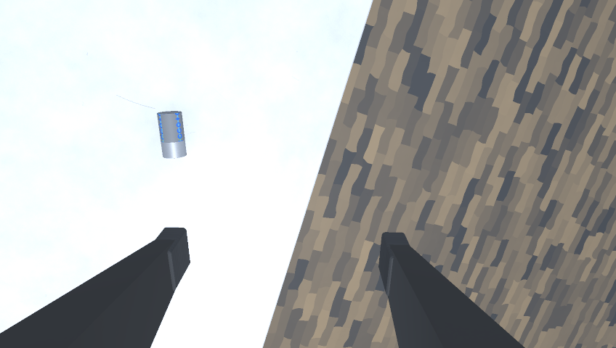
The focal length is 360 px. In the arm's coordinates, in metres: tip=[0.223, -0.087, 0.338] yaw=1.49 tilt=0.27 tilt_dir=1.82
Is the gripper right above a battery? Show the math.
Battery: pixel (171, 134)
Going straight down, the gripper lands at: (237, 127)
Offset right in the image ~ -0.072 m
Offset up in the image ~ -0.003 m
Image right, in the arm's axes = (cos(yaw), sin(yaw)) = (cos(1.49), sin(1.49)) = (0.081, 0.997)
Image up, in the arm's axes = (-sin(yaw), cos(yaw)) = (-0.997, 0.081)
Move = offset right * image right + offset up * image up = -0.072 * (0.081, 0.997) + (-0.003) * (-0.997, 0.081) = (-0.003, -0.072) m
Target = tip + move = (0.223, -0.087) + (-0.003, -0.072) = (0.220, -0.159) m
Distance to move = sqrt((-0.003)**2 + (-0.072)**2) = 0.072 m
Lined up (within 0.02 m)? 0.072 >= 0.02, so no
